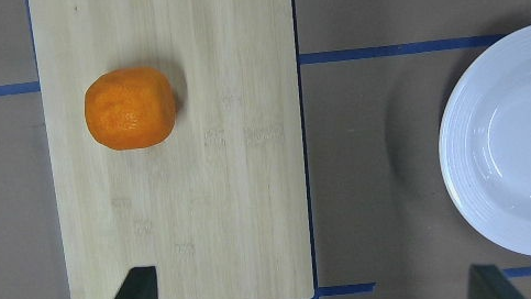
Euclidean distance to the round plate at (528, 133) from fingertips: 416mm
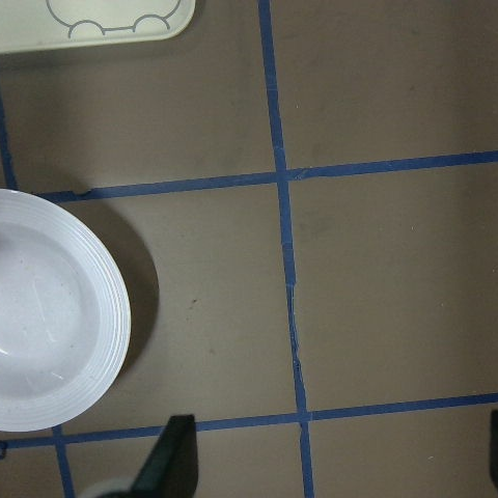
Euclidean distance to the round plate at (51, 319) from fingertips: 389mm
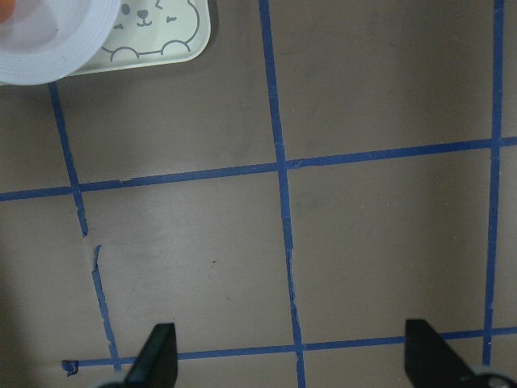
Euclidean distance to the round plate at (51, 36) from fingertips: 403mm
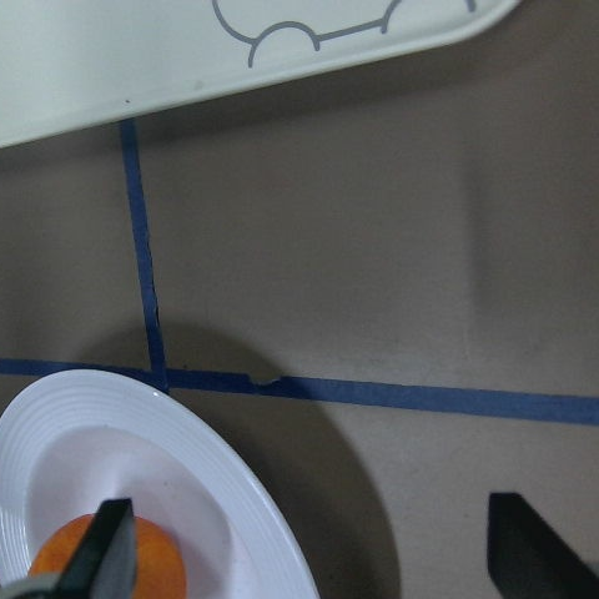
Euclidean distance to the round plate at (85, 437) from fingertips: 169mm
